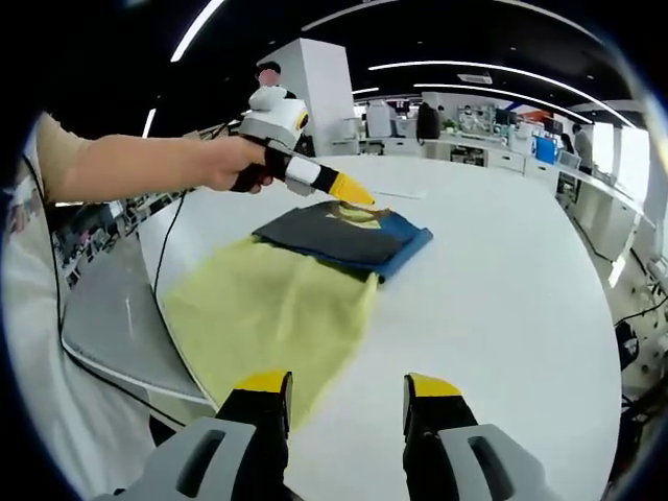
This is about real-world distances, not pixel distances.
The estimated distance from the point at (179, 203) to the point at (352, 145) is 229.7 centimetres.
In terms of distance to the camera, between the point at (224, 173) and the yellow template near (271, 312) the larger belongs to the yellow template near (271, 312).
From the camera's viewpoint, the closer of the point at (179, 203) and the point at (356, 146) is the point at (179, 203).
The distance separating the yellow template near (271, 312) and the point at (524, 272) is roughly 36.3 centimetres.
In camera coordinates, the point at (524, 272) has a depth of 24.9 centimetres.
